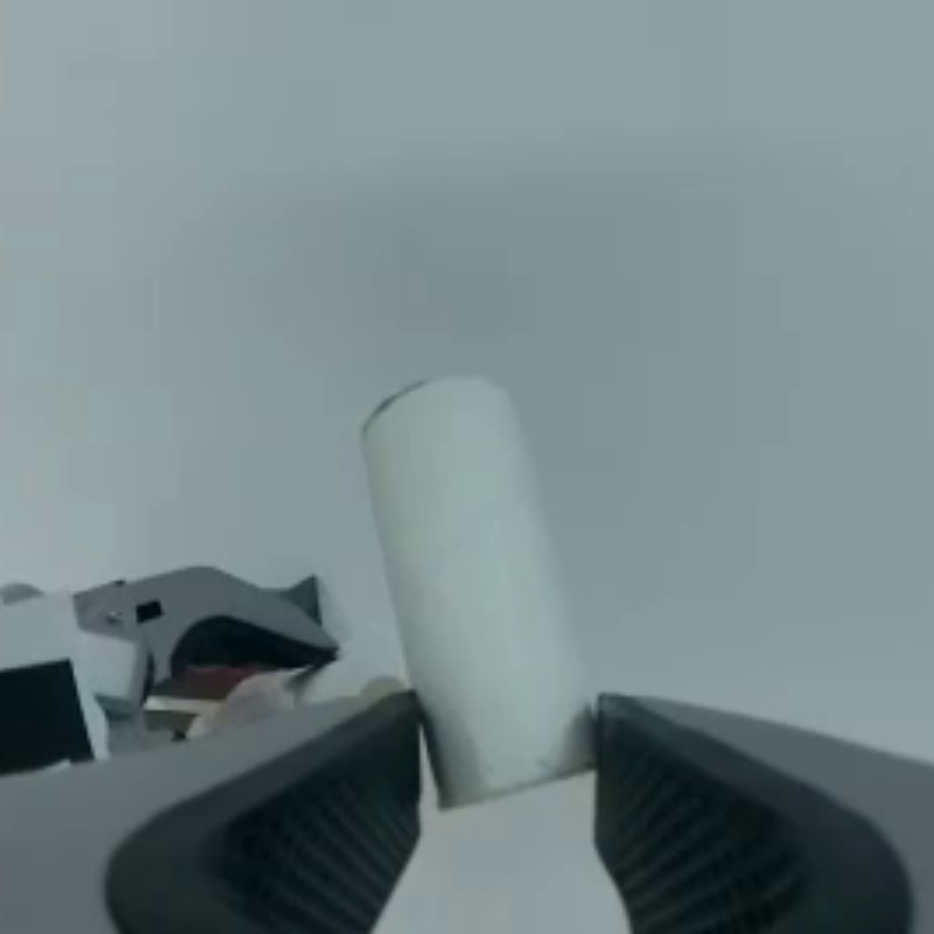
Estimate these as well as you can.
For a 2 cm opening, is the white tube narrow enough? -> no
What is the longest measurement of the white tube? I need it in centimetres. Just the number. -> 9.3
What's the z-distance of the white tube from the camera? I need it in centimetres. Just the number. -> 11.3
